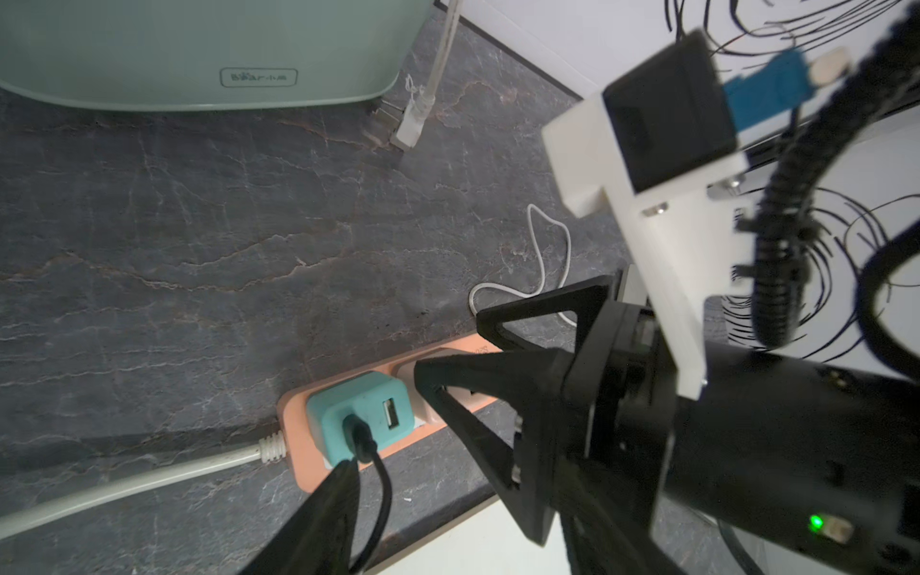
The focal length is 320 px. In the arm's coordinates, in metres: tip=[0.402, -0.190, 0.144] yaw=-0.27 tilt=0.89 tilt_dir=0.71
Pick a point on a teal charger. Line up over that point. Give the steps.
Teal charger: at (372, 396)
Going straight down, the gripper lands at: (375, 436)
Gap right in the picture ≈ 0.003 m
Gap up in the picture ≈ 0.016 m
Picture right, in the arm's axes = (cos(yaw), sin(yaw)) = (cos(-0.27), sin(-0.27)) = (0.964, -0.267)
Picture up, in the arm's axes = (-sin(yaw), cos(yaw)) = (0.267, 0.964)
Move = gap right × picture right + gap up × picture up = 0.003 × (0.964, -0.267) + 0.016 × (0.267, 0.964) = (0.007, 0.015) m
New position = tip + move = (0.402, -0.190) + (0.007, 0.015) = (0.409, -0.175) m
Distance to move = √(0.007² + 0.015²) = 0.017 m
Lined up before the move (within 0.02 m)? 0.017 < 0.02, so yes
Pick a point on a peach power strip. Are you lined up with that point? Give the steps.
Peach power strip: at (308, 465)
Going straight down, the gripper lands at: (375, 436)
Gap right in the picture ≈ -0.019 m
Gap up in the picture ≈ -0.019 m
Picture right, in the arm's axes = (cos(yaw), sin(yaw)) = (cos(-0.27), sin(-0.27)) = (0.964, -0.267)
Picture up, in the arm's axes = (-sin(yaw), cos(yaw)) = (0.267, 0.964)
Move = gap right × picture right + gap up × picture up = -0.019 × (0.964, -0.267) + (-0.019) × (0.267, 0.964) = (-0.023, -0.013) m
New position = tip + move = (0.402, -0.190) + (-0.023, -0.013) = (0.379, -0.203) m
Distance to move = √((-0.023)² + (-0.013)²) = 0.026 m
Lined up (within 0.02 m)? 0.026 ≥ 0.02, so no
